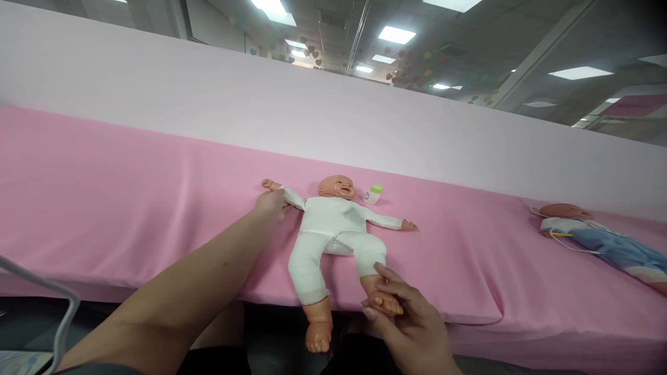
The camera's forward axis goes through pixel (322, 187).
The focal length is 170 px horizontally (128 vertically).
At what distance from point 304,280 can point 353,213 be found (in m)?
0.227

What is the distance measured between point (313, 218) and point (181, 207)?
0.344 meters

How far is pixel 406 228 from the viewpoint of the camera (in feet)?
1.621

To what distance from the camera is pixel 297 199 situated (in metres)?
0.472

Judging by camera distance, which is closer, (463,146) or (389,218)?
(389,218)

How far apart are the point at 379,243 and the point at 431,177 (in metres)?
1.039

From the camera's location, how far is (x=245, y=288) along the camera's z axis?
0.290 metres

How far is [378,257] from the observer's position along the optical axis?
283mm

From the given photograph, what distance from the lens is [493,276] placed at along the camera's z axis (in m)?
0.414

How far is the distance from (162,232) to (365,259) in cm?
42.6

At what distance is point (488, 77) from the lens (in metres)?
1.769

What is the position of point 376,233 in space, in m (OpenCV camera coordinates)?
(0.153, 0.174, 0.468)

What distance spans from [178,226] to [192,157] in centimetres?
43.4

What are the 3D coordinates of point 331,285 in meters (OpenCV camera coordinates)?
(0.017, 0.251, 0.321)

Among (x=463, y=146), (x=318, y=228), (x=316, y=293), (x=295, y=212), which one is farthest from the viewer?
(x=463, y=146)

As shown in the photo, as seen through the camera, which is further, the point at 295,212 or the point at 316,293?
the point at 295,212

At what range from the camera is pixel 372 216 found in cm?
47.1

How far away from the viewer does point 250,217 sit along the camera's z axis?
31.9 centimetres

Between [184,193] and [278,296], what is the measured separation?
43.4 cm

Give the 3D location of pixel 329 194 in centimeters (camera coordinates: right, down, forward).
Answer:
(2.0, 2.7, 48.8)

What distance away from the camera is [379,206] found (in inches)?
23.19

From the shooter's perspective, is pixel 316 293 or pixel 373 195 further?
pixel 373 195

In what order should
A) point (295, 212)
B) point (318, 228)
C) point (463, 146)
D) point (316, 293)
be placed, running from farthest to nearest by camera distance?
point (463, 146), point (295, 212), point (318, 228), point (316, 293)
